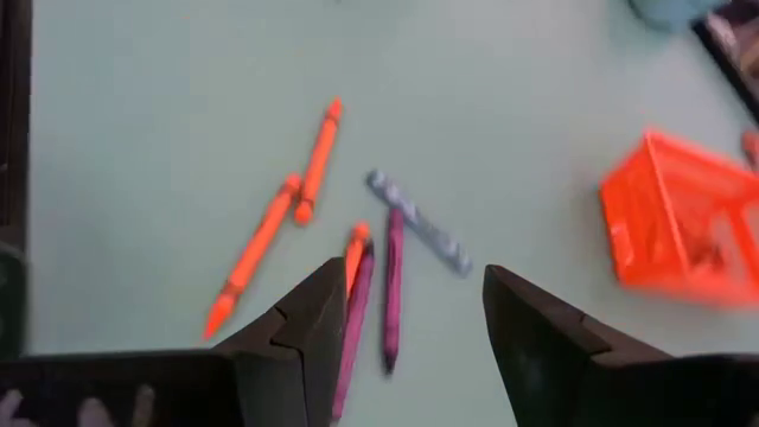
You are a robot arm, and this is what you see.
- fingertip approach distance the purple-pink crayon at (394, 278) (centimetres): 8.9
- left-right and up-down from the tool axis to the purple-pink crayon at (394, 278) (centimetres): 0.6 to the left, then 5.1 down
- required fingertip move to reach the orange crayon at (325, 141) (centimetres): 4.7 to the left, then 1.5 up, then 13.8 forward
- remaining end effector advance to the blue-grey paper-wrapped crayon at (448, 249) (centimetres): 12.0
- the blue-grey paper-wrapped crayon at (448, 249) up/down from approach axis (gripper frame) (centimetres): 4.9 down
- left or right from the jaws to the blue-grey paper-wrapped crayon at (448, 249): right
